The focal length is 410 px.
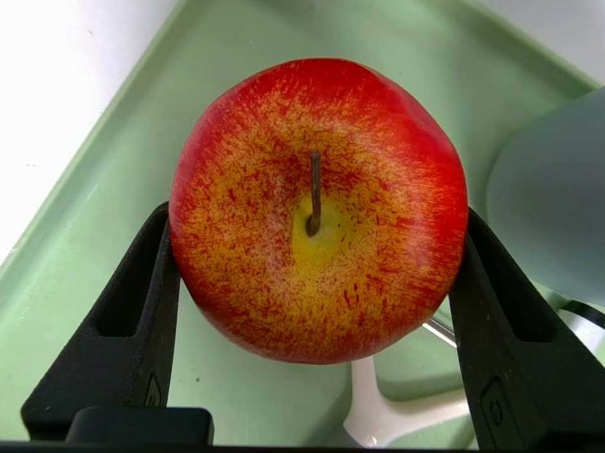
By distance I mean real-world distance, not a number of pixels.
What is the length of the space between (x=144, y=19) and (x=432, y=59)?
11.6 centimetres

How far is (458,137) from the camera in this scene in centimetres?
16.5

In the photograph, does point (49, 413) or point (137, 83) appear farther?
point (137, 83)

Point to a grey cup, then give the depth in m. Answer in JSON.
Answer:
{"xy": [593, 195], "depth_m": 0.106}

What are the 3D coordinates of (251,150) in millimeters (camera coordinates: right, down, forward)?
(-11, -16, 87)

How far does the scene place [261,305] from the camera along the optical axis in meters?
0.089

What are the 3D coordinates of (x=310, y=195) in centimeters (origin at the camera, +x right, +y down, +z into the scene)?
(0.1, -0.7, 8.9)

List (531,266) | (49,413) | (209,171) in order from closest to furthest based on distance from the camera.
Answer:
1. (49,413)
2. (209,171)
3. (531,266)

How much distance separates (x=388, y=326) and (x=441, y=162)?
0.037 meters

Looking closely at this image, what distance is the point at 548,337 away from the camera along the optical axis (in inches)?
3.24

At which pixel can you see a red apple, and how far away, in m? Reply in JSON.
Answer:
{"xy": [320, 207], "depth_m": 0.088}

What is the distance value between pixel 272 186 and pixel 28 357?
14.3 cm

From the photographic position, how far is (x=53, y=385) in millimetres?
65

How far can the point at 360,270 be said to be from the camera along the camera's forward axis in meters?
0.089

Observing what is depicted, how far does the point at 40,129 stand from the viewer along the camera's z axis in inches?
6.30

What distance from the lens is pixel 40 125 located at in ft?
0.525

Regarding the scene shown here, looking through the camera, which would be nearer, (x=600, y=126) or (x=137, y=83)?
(x=600, y=126)

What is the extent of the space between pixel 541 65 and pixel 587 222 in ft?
0.276

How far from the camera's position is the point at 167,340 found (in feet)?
0.300
